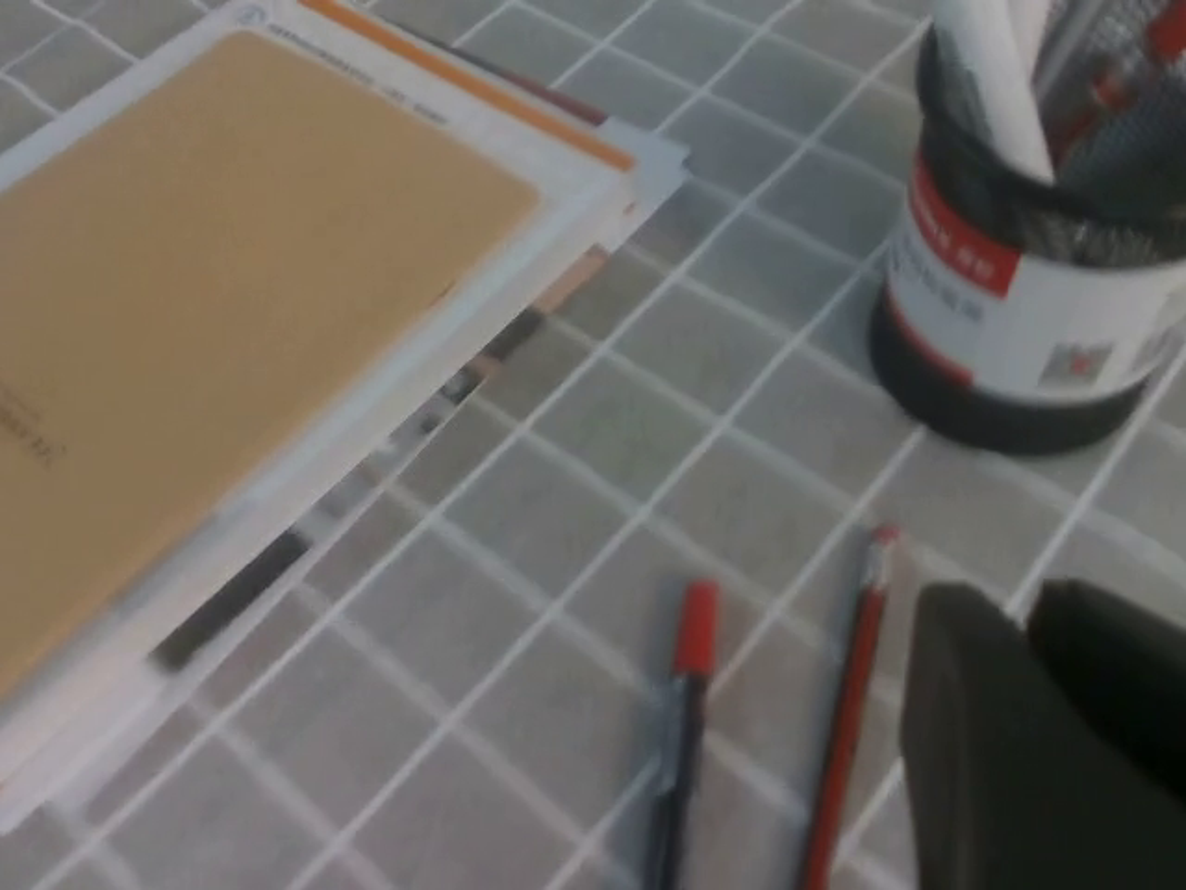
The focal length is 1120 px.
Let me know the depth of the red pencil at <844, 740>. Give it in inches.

around 11.2 inches

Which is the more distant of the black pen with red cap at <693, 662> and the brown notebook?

the brown notebook

